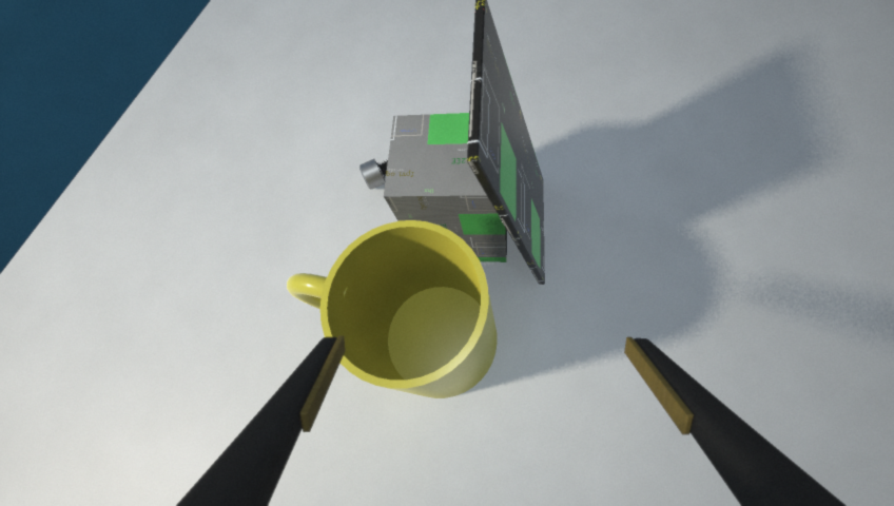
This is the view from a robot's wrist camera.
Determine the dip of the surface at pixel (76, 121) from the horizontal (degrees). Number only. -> 90
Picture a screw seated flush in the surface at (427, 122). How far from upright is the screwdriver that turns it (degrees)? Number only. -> 0
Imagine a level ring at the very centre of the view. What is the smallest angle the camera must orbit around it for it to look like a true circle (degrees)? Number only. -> 22
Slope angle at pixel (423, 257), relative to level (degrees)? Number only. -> 90
